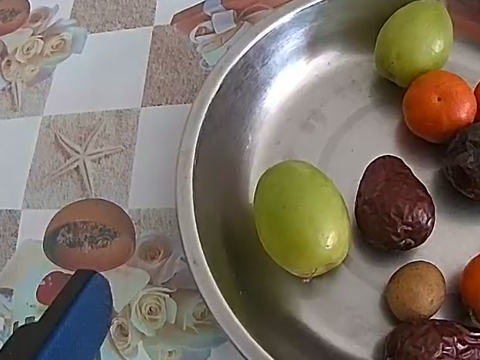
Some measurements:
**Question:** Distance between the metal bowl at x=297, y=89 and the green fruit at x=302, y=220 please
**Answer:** 0.088 m

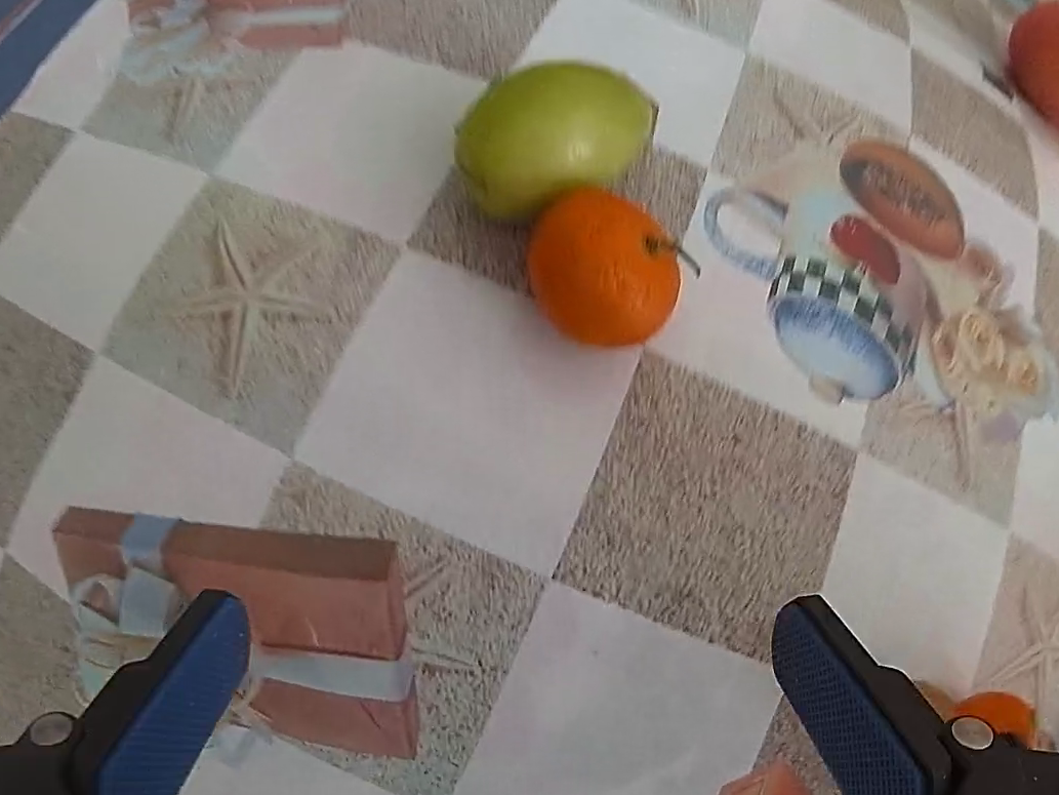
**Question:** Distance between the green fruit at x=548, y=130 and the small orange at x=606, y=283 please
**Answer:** 0.037 m

